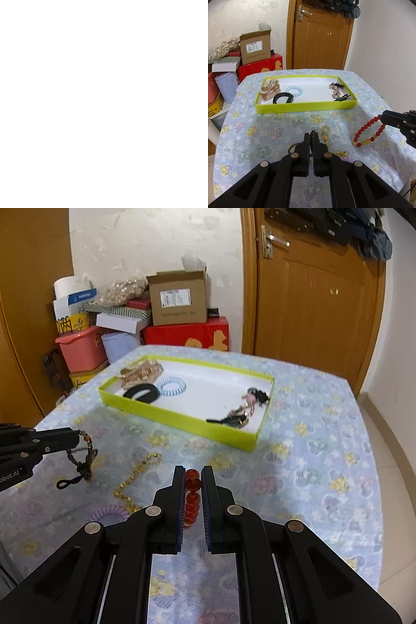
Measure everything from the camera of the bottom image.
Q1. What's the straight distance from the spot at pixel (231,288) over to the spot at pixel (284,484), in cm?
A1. 95.6 cm

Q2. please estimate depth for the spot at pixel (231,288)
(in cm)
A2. 84.1 cm

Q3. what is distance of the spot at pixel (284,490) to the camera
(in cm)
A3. 20.1 cm

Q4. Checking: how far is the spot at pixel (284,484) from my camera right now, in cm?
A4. 20.8 cm

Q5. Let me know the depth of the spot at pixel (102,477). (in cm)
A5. 21.1 cm

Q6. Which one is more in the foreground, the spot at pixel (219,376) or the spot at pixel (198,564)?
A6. The spot at pixel (198,564)

